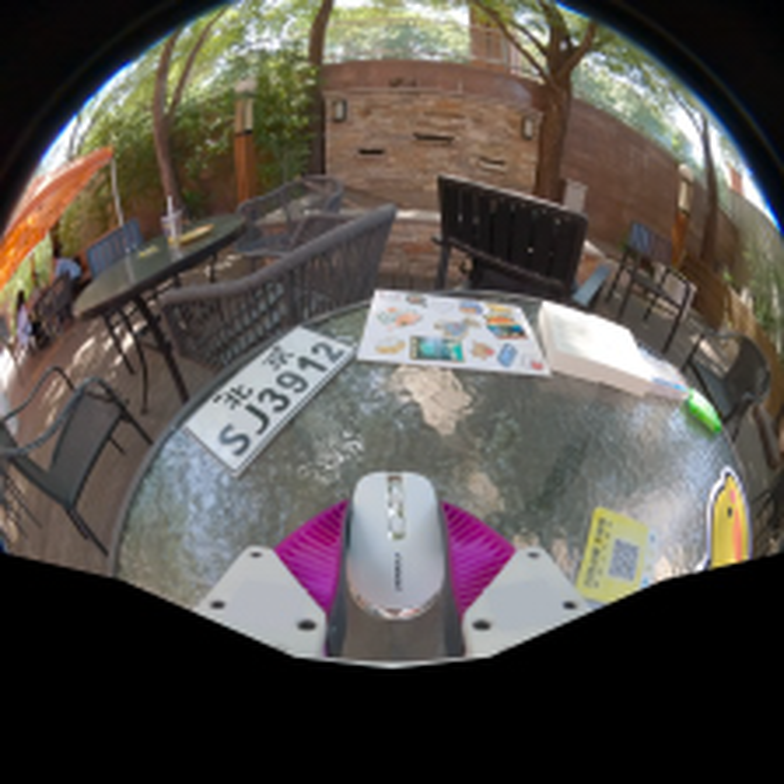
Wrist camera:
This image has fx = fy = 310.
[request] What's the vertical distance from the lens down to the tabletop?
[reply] The lens's height over the tabletop is 7.9 inches.
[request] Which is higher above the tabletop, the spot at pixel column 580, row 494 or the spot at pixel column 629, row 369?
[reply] The one that's higher is the spot at pixel column 629, row 369.
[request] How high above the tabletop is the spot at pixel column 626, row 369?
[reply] Measured up from the tabletop, the spot at pixel column 626, row 369 is at 1.1 inches.
